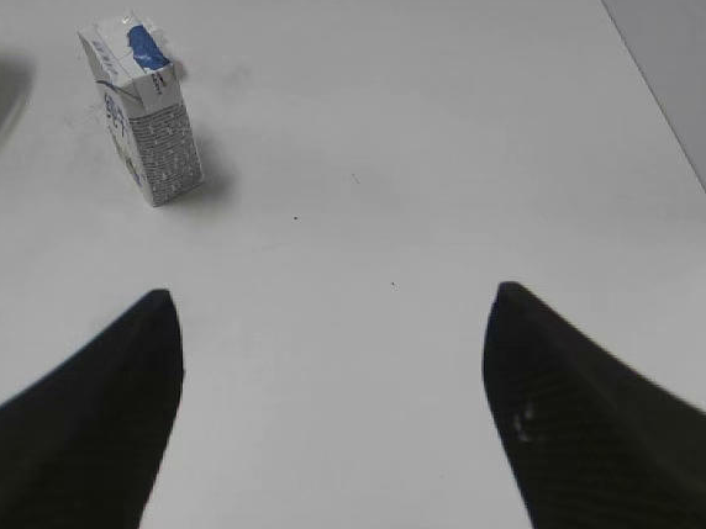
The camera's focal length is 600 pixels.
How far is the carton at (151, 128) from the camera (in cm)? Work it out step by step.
True size ≈ 11.5 cm
Edge pixels: (117, 19), (174, 198)
Apparent size = √((174 − 117)² + (198 − 19)²) = 188 px
Depth = focal length × true size / apparent size = 600 × 11.5 / 188 = 36.7 cm
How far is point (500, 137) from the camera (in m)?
0.447
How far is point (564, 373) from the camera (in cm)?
8.7
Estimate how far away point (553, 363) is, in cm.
9.0
